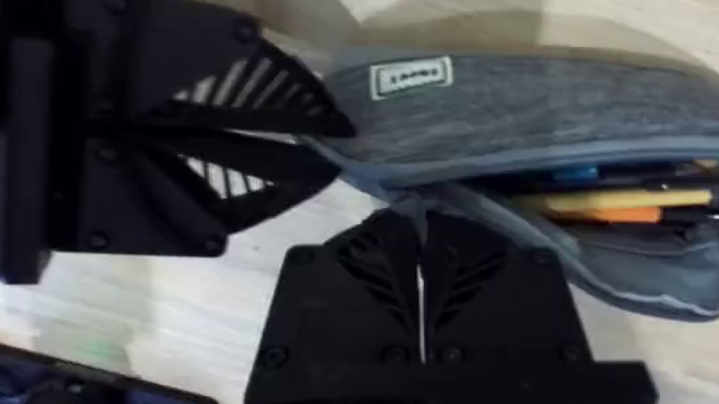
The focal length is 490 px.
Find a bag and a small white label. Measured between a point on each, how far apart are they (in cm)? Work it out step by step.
Bag: at (462, 117), depth ≈ 20.2 cm
Small white label: at (396, 77), depth ≈ 22.4 cm
Gap in the image plane ≈ 3.5 cm
Depth gap = 22.4 - 20.2 = 2.2 cm
Straight-line distance = √(gap in the image plane² + depth gap²) = √(3.5² + 2.2²) = 4.1 cm
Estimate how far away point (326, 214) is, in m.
0.31
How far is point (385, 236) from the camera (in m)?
0.18
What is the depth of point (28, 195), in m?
0.14
